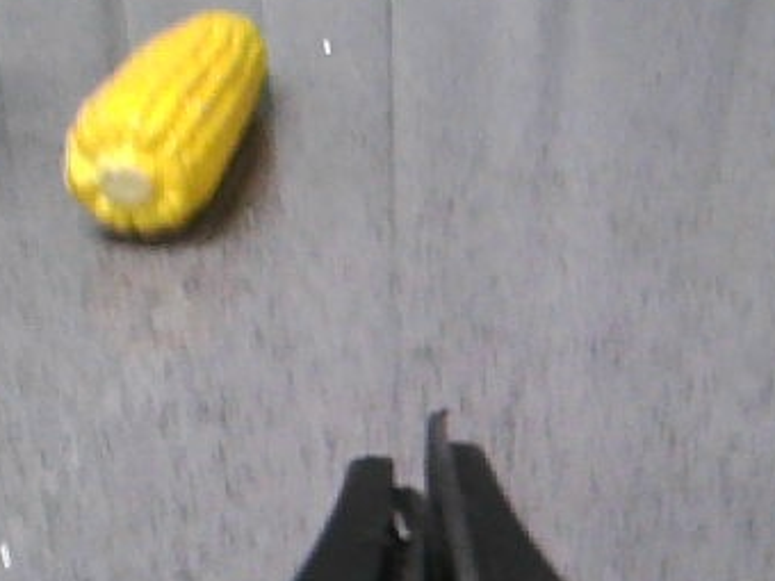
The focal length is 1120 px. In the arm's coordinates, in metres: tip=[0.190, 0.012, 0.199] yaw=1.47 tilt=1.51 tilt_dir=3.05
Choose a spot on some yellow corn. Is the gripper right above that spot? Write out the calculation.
Yellow corn: at (156, 137)
Going straight down, the gripper lands: below the image
Offset right in the image ≈ -0.087 m
Offset up in the image ≈ 0.250 m
Image right, in the arm's axes = (cos(yaw), sin(yaw)) = (cos(1.47), sin(1.47)) = (0.101, 0.995)
Image up, in the arm's axes = (-sin(yaw), cos(yaw)) = (-0.995, 0.101)
Move = offset right · image right + offset up · image up = -0.087 · (0.101, 0.995) + 0.250 · (-0.995, 0.101) = (-0.258, -0.061) m
Target = tip + move = (0.190, 0.012) + (-0.258, -0.061) = (-0.068, -0.049) m
Length of the move = √((-0.258)² + (-0.061)²) = 0.265 m
Lined up (within 0.02 m)? 0.265 ≥ 0.02, so no
